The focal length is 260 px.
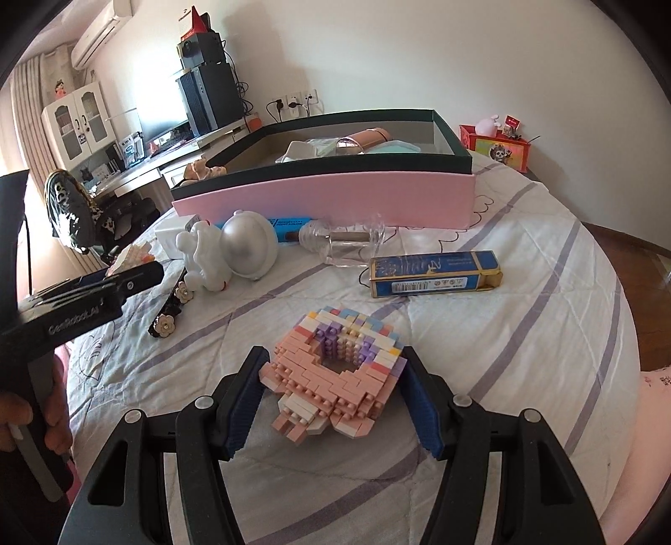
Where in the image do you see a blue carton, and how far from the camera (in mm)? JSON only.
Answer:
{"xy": [436, 273], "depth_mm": 133}

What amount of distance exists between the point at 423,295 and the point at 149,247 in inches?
7.84

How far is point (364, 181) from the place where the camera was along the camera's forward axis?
0.172 meters

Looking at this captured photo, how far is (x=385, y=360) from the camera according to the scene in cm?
9.3

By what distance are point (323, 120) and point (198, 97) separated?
102.5 cm

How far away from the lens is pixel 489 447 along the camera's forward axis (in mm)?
51

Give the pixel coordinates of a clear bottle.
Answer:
(348, 243)

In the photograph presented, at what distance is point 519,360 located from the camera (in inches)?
3.85

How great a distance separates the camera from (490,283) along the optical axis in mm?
130

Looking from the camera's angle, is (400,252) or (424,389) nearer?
(424,389)

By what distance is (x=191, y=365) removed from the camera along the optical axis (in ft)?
0.434

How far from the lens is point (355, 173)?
16.9 centimetres

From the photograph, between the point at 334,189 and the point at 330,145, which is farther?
the point at 330,145

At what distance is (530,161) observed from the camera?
0.981 meters

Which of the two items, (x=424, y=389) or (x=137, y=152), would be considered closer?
(x=424, y=389)

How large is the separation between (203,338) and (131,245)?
0.101m

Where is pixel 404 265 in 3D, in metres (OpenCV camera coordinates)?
(0.042, -0.012, 0.142)

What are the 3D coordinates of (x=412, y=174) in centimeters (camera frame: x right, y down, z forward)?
(5.6, -7.7, 15.8)

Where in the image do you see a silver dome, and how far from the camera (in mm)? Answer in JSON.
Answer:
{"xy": [248, 243], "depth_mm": 162}

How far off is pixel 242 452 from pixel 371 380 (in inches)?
2.70

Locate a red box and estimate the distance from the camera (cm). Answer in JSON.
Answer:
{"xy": [499, 147], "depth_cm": 85.2}
